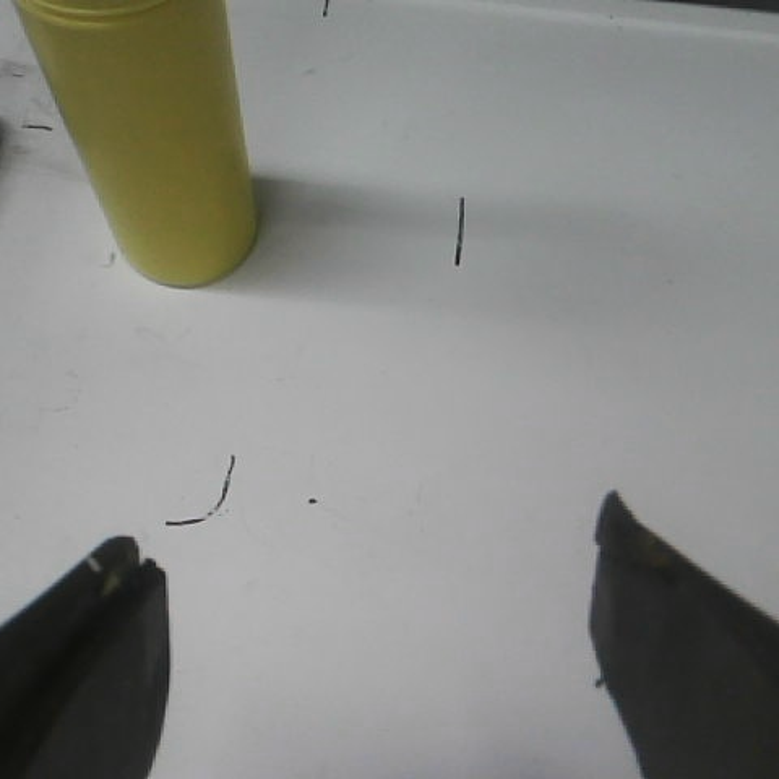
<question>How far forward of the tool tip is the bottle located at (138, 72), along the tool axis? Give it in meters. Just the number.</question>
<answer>0.159</answer>
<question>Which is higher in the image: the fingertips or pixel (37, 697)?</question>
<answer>the fingertips</answer>
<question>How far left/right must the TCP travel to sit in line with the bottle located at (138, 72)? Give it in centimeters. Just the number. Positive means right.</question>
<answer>-7.0</answer>
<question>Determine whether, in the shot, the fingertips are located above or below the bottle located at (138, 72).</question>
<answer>below</answer>
